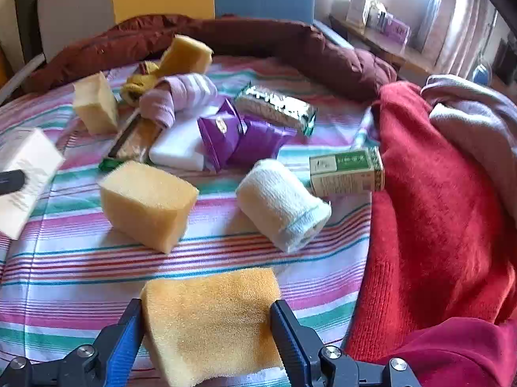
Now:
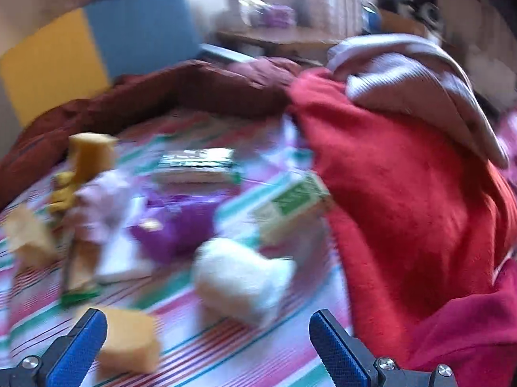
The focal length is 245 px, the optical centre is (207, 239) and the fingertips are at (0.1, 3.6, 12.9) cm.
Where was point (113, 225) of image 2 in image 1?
[180, 119]
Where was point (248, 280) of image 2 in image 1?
[289, 199]
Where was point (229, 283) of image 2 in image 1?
[270, 194]
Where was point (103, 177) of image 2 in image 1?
[190, 75]
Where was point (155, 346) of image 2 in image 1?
[182, 221]
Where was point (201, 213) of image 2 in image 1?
[266, 137]
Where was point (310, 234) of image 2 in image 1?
[353, 201]
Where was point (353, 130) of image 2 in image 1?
[423, 142]
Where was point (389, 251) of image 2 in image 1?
[413, 251]
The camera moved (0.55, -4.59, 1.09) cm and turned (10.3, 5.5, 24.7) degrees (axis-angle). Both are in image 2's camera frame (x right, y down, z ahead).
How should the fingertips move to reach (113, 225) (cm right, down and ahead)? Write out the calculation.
Same point in image 1: (180, 119)
Lens distortion: too large to triangulate
Depth ≈ 24.8 cm
Right of the camera ≈ -10.1 cm
Down from the camera ≈ -1.5 cm
From the fingertips = (right, down, depth) − fingertips = (-10.1, -1.5, 24.8) − (0.1, 3.6, 12.9) = (-10.2, -5.1, 11.9) cm
Would the fingertips close on that exact spot? no
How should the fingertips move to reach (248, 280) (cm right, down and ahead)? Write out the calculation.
Same point in image 1: (289, 199)
Lens distortion: small
With the camera's turn undone = (289, 199) rotated by (-10.3, -5.5, -24.7) degrees = (249, 218)
Disparity in y = 218 − 280 = -62 px
Pixels from centre = 218 − 239 = -21 px
Depth = (focal length × move down − pixels from centre × move ahead) ÷ disparity = (245 × (-4.59) − (-21) × 1.09) ÷ (-62) = (-1124.55 − (-22.89)) ÷ (-62) = -1101.66 ÷ (-62) = 17.8 cm
Right of the camera = (x − centre x) × depth ÷ focal length = (248 − 207) × 17.8 ÷ 245 = 3.0 cm
Down from the camera = (y − centre y) × depth ÷ focal length = (280 − 239) × 17.8 ÷ 245 = 3.0 cm
From the fingertips = (right, down, depth) − fingertips = (3.0, 3.0, 17.8) − (0.1, 3.6, 12.9) = (2.9, -0.6, 4.9) cm
Would the fingertips close on that exact spot? no
